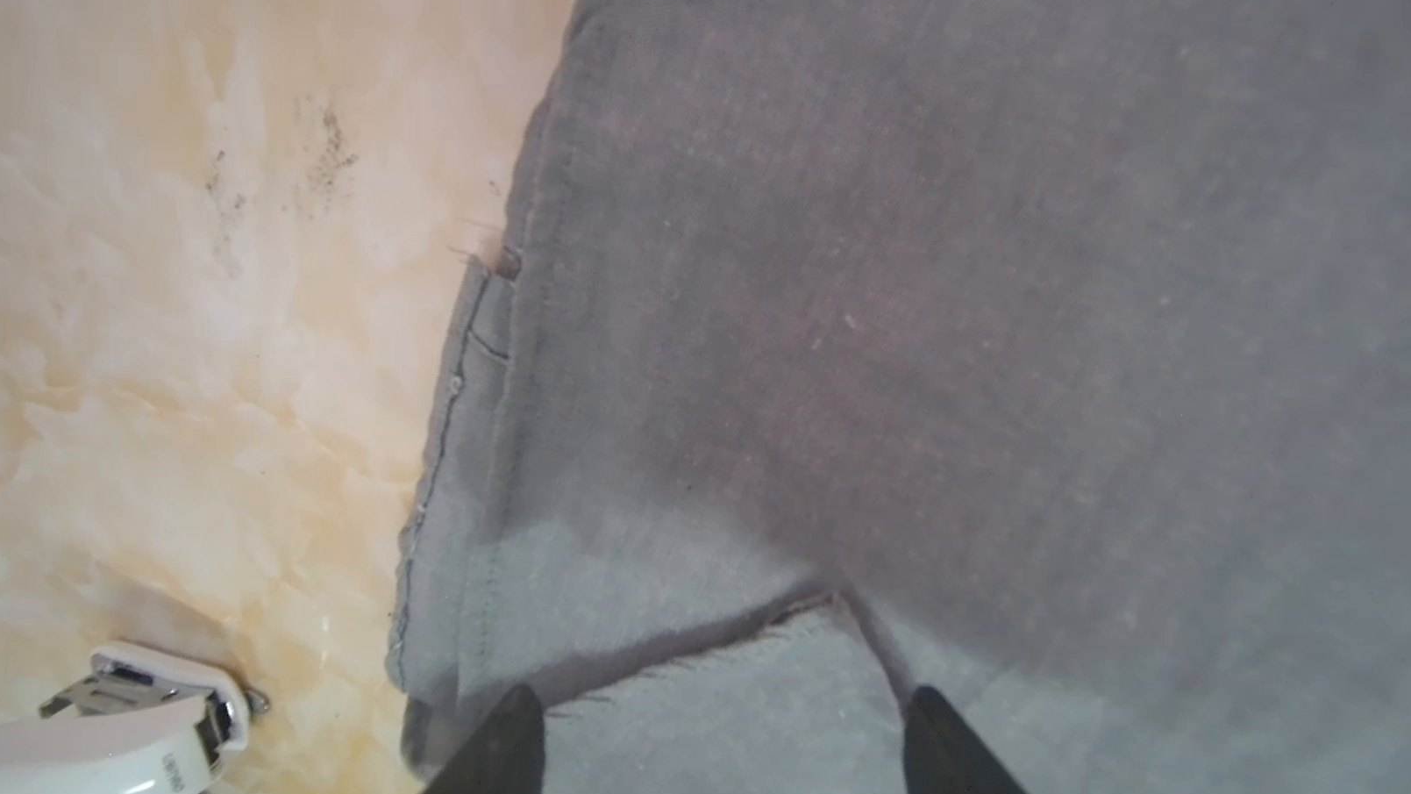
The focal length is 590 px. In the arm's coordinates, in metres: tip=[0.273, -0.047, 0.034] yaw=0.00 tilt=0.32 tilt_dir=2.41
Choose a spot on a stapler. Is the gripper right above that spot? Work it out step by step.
Stapler: at (73, 761)
Where the gripper would land: (740, 636)
Offset right in the image ≈ -0.164 m
Offset up in the image ≈ -0.047 m
Image right, in the arm's axes = (cos(yaw), sin(yaw)) = (cos(0.00), sin(0.00)) = (1.000, 0.000)
Image up, in the arm's axes = (-sin(yaw), cos(yaw)) = (0.000, 1.000)
Move = offset right × image right + offset up × image up = -0.164 × (1.000, 0.000) + (-0.047) × (0.000, 1.000) = (-0.164, -0.047) m
Target = tip + move = (0.273, -0.047) + (-0.164, -0.047) = (0.109, -0.094) m
Distance to move = √((-0.164)² + (-0.047)²) = 0.171 m
Lined up (within 0.02 m)? 0.171 ≥ 0.02, so no
